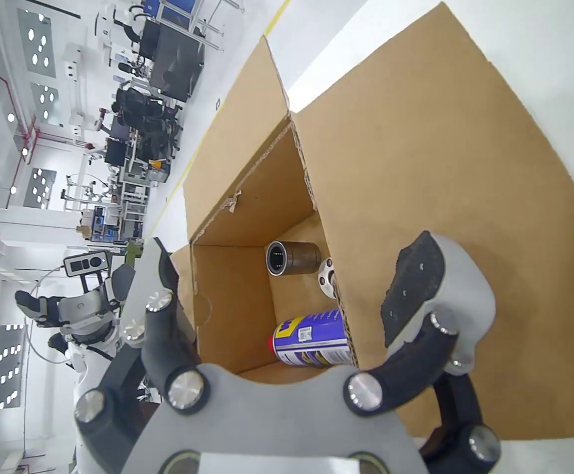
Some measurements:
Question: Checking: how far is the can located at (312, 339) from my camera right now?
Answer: The depth is 31.0 cm.

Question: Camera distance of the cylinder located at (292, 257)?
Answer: Looks like 35.1 cm.

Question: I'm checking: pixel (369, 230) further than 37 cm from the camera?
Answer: no

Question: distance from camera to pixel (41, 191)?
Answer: I'd estimate 493.0 cm.

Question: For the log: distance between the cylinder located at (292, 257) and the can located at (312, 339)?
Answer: Best guess: 11.4 cm.

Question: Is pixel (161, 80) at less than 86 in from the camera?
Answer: no

